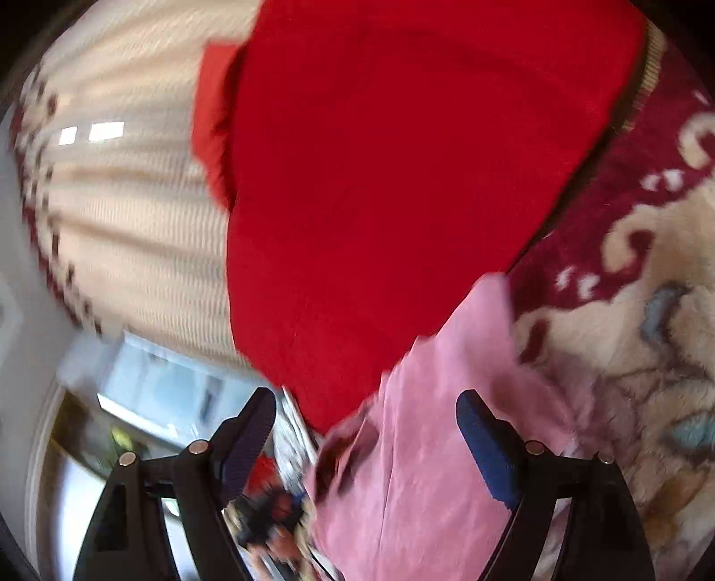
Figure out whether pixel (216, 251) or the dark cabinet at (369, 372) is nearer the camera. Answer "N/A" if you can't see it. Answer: N/A
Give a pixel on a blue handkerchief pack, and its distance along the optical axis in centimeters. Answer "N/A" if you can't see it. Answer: N/A
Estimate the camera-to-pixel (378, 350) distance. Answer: 45.5 centimeters
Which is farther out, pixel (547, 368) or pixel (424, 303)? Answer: Pixel (424, 303)
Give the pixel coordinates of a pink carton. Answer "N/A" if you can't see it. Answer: N/A
